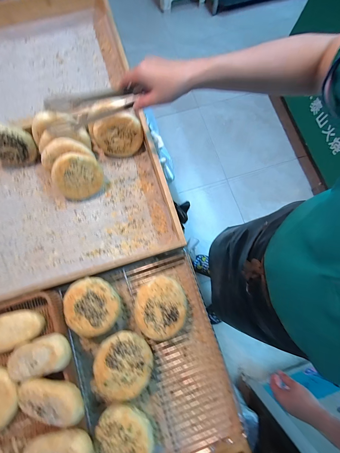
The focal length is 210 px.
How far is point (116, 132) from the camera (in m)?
0.53
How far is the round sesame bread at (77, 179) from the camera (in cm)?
51.2
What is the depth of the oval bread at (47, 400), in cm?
37.4
